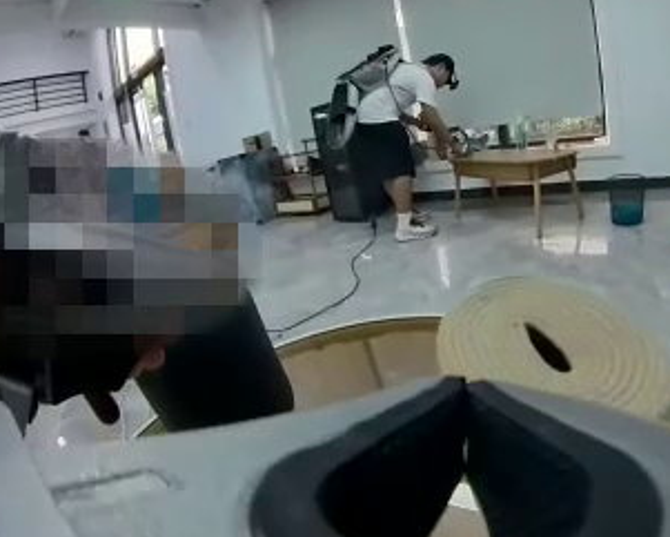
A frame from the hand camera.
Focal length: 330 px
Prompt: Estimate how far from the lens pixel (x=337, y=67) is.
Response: About 10.8 feet.

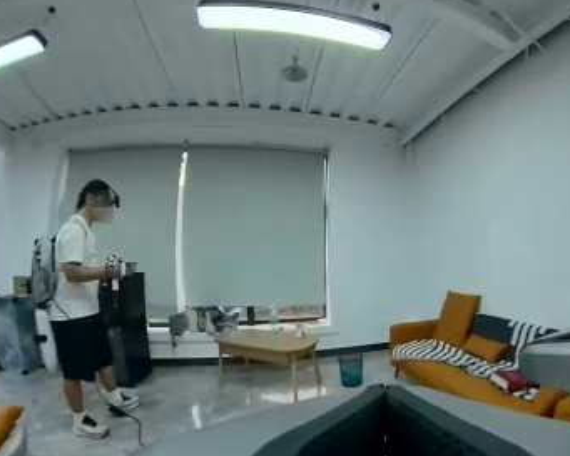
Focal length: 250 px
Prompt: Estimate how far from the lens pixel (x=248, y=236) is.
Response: About 10.3 feet.

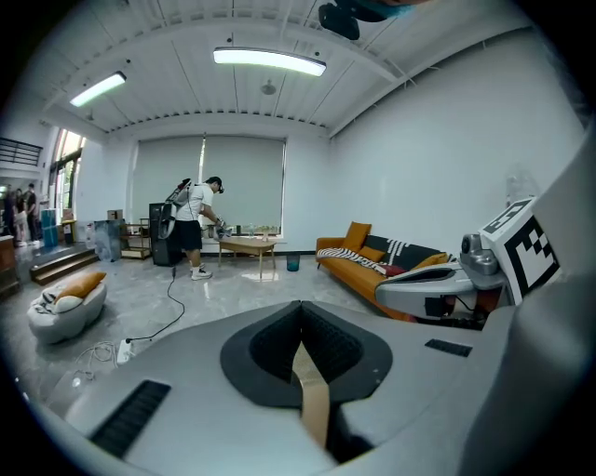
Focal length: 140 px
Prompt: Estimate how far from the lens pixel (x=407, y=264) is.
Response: About 4.2 feet.

